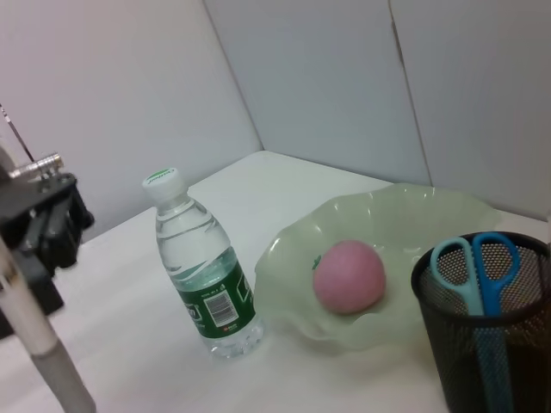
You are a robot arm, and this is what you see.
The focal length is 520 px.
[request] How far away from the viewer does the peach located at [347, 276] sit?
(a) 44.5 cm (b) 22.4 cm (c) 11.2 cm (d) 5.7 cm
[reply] a
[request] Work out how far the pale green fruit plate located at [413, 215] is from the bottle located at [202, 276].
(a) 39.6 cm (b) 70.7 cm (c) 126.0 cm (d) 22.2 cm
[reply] d
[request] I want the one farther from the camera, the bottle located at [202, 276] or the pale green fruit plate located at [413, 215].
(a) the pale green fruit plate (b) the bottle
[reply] a
